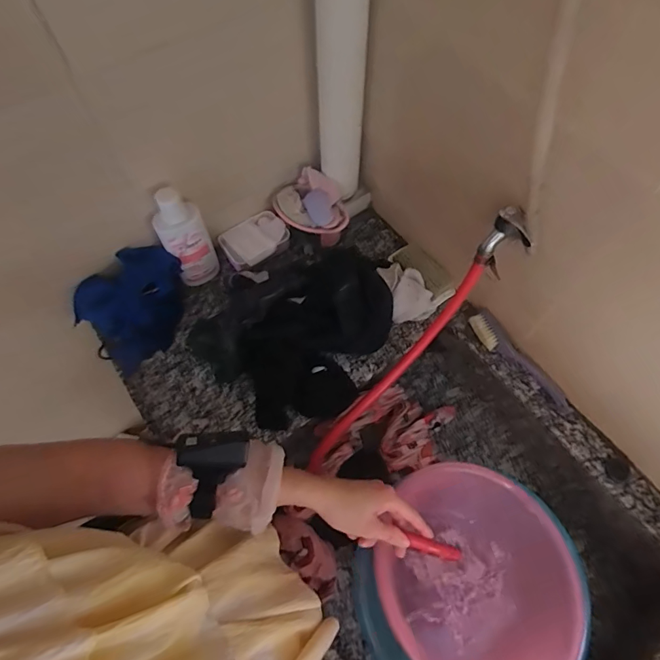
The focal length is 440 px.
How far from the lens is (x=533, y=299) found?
684mm

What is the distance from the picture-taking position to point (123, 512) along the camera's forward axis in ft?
1.449

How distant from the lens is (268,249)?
82.7 cm

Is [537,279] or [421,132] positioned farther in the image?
[421,132]

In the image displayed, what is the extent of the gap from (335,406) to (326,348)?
0.106 m

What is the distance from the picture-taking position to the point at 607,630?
2.409 ft

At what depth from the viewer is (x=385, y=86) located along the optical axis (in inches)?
29.96

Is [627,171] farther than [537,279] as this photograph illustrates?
No

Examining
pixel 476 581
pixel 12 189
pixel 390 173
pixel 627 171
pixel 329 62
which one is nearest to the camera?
pixel 627 171

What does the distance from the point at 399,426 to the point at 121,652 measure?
633 millimetres

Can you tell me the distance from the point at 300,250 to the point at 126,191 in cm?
34.2

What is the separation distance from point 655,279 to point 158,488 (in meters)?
0.589

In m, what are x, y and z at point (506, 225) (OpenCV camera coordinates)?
(0.239, -0.141, 0.597)

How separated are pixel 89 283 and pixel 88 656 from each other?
607mm

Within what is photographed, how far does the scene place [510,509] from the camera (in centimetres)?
72.4

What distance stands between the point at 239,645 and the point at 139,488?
170 millimetres

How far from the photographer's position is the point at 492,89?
2.510 ft

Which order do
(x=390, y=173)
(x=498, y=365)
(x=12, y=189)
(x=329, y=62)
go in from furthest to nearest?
1. (x=390, y=173)
2. (x=498, y=365)
3. (x=329, y=62)
4. (x=12, y=189)

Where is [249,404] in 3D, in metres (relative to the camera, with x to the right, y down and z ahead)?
(-0.138, 0.128, 0.752)

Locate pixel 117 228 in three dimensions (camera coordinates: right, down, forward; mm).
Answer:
(-337, -160, 700)

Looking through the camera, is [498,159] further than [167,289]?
Yes

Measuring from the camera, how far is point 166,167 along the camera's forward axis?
686 millimetres

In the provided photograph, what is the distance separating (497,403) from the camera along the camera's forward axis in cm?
88.3
